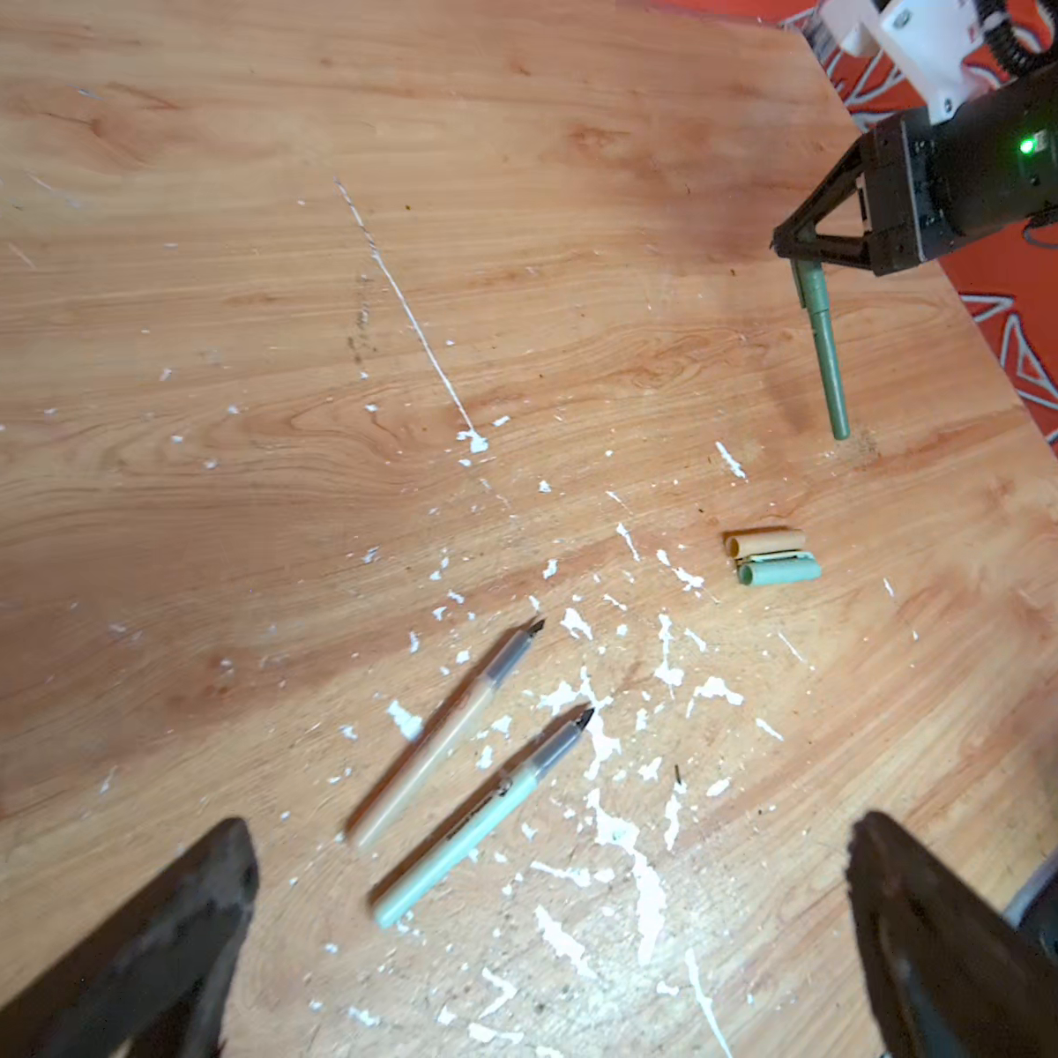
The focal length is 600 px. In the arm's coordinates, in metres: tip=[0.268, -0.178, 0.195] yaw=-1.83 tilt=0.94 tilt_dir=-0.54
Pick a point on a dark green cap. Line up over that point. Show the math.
Dark green cap: at (809, 285)
Where the gripper would land: (381, 819)
Offset right in the image ≈ 0.230 m
Offset up in the image ≈ 0.287 m
Image right, in the arm's axes = (cos(yaw), sin(yaw)) = (cos(-1.83), sin(-1.83)) = (-0.256, -0.967)
Image up, in the arm's axes = (-sin(yaw), cos(yaw)) = (0.967, -0.256)
Move = offset right · image right + offset up · image up = 0.230 · (-0.256, -0.967) + 0.287 · (0.967, -0.256) = (0.219, -0.296) m
Goal = tip + move = (0.268, -0.178) + (0.219, -0.296) = (0.487, -0.474) m
Length of the move = √(0.219² + (-0.296)²) = 0.368 m
Already lined up (within 0.02 m)? 0.368 ≥ 0.02, so no
